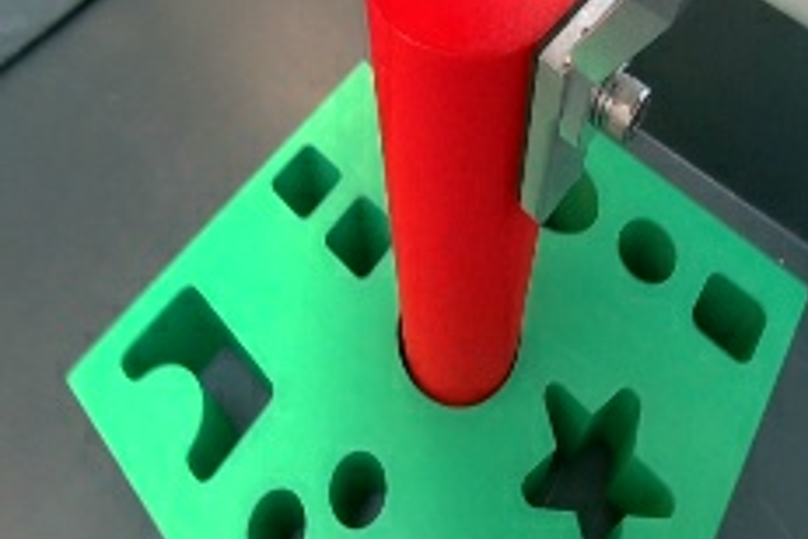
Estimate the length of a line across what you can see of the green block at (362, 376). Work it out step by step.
True size: about 24.6 cm
Opposite edges: (149, 292), (719, 517)
Apparent size = sqrt((719 - 149)^2 + (517 - 292)^2) = 613 px
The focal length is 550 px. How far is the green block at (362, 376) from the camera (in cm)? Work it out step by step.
Distance from the camera = focal length * true size / apparent size = 550 * 24.6 / 613 = 22.1 cm
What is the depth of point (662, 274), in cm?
26.2
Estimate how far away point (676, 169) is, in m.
0.333
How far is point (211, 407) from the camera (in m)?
0.231
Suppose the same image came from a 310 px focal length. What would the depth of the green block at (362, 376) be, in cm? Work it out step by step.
Distance from the camera = focal length * true size / apparent size = 310 * 24.6 / 613 = 12.4 cm
